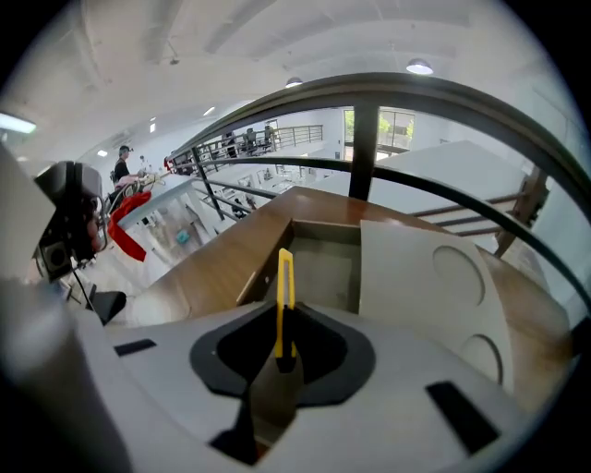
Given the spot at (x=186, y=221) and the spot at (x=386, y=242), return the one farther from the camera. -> spot at (x=186, y=221)
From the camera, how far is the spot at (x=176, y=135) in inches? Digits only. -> 105.1
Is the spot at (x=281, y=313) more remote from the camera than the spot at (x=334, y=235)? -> nope
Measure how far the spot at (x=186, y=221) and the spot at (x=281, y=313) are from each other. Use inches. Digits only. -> 109.6
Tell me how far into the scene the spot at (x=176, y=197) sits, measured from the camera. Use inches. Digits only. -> 31.2
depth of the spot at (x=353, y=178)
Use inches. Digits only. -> 14.4
